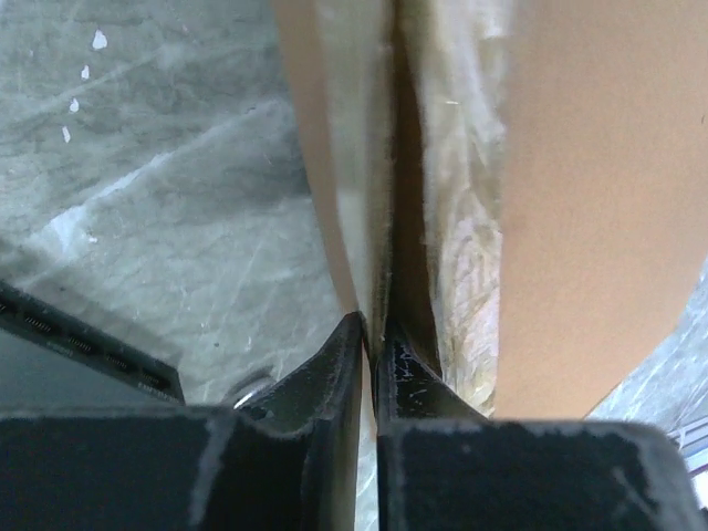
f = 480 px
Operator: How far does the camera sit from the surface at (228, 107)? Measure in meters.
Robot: 0.168 m.
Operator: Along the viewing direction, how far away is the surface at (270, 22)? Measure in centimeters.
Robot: 16.2 cm.
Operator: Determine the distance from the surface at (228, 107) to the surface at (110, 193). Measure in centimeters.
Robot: 4.8 cm.
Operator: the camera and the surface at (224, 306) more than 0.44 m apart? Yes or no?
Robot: No.
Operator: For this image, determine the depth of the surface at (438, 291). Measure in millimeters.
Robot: 108 mm.
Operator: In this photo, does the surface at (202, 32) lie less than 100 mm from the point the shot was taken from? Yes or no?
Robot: No.
